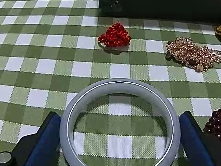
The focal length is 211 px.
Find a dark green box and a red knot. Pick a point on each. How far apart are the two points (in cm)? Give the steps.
Dark green box: at (188, 6), depth ≈ 18.9 cm
Red knot: at (115, 37), depth ≈ 16.6 cm
Offset across the image ≈ 7.7 cm
Depth offset = 18.9 − 16.6 = 2.3 cm
Distance = √(offset across the image² + depth offset²) = √(7.7² + 2.3²) = 8.0 cm
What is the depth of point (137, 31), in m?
0.189
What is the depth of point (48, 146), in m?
0.093
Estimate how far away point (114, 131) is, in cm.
12.7
